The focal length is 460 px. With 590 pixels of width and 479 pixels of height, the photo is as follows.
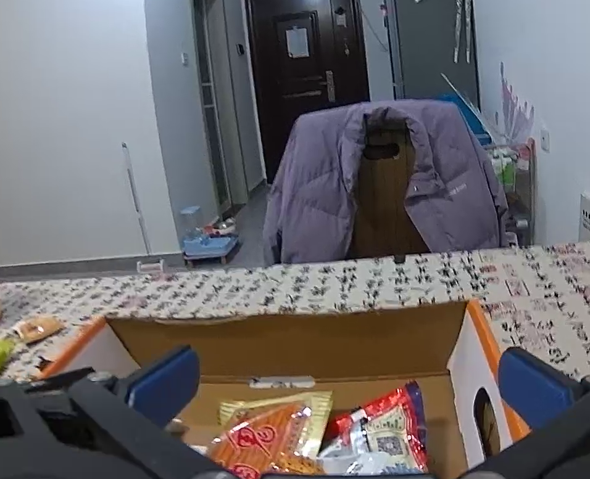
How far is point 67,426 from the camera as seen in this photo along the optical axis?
0.251 feet

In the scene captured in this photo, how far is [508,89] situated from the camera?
2064mm

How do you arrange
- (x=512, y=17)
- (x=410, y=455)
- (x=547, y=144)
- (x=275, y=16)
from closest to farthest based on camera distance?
(x=410, y=455) < (x=547, y=144) < (x=512, y=17) < (x=275, y=16)

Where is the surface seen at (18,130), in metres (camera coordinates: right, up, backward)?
(-1.997, 0.767, -2.793)

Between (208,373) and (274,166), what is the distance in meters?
4.599

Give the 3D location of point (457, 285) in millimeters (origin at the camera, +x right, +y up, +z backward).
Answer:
(192, -55, -521)

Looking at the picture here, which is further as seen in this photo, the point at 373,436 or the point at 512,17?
the point at 512,17

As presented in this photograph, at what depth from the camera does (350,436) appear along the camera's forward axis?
272 mm

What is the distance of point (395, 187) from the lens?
114.2 centimetres

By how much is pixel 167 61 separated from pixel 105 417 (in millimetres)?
3116

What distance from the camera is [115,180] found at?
9.255 ft

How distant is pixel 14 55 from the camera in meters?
2.624

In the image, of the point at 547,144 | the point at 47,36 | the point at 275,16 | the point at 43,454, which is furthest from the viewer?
the point at 275,16

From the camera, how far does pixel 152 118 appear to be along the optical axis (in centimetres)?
266.9

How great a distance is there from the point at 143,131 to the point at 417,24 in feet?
6.130

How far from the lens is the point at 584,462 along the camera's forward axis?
0.169 ft

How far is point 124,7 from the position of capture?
245.9 cm

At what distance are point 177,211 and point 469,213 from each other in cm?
219.8

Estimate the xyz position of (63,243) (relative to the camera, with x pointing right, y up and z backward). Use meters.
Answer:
(-1.671, -0.028, -3.014)

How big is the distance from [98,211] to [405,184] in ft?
7.844

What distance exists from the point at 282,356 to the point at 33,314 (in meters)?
0.458

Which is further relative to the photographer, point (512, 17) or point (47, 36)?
point (47, 36)

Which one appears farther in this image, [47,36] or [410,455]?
[47,36]
